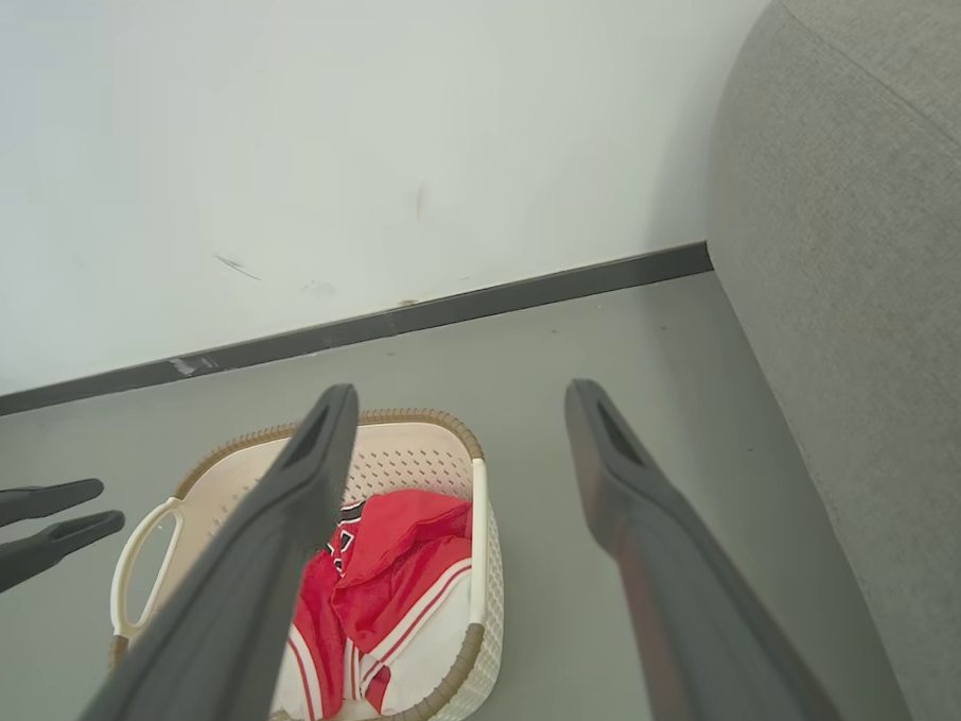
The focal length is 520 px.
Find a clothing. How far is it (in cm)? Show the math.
Pixel: (383, 603)
Edge pixels: (361, 698), (411, 490)
Size in pixels = sqrt((411 - 361)**2 + (698 - 490)**2) = 214 px
True size ~ 17.3 cm
Distance from the camera = focal length * true size / size in pixels = 520 * 17.3 / 214 = 42.0 cm
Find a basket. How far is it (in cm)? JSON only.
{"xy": [416, 449], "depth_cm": 45.2}
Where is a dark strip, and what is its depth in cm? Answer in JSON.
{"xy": [684, 261], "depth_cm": 59.5}
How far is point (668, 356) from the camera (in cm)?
55.5
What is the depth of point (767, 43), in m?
0.317
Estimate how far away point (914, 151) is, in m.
0.208
